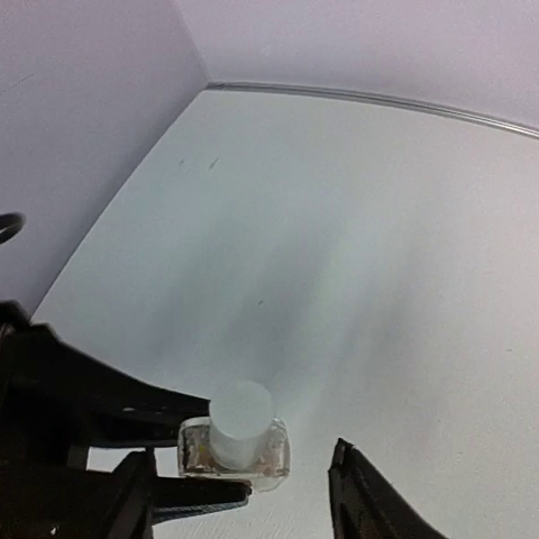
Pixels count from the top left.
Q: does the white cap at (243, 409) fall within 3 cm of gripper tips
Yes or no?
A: Yes
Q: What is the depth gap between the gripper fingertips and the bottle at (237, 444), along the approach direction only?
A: Close to 8 mm.
